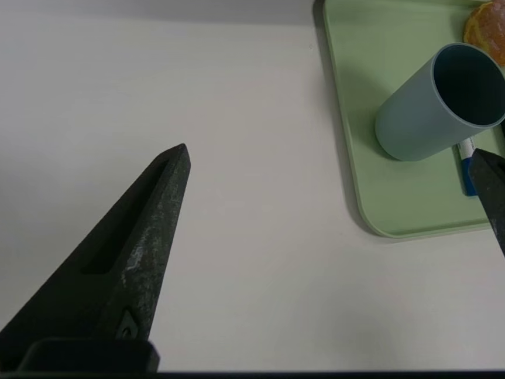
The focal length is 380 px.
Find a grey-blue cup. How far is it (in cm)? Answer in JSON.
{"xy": [433, 114], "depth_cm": 28.4}
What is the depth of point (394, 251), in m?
0.34
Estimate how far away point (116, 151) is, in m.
0.30
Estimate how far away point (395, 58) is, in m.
0.41
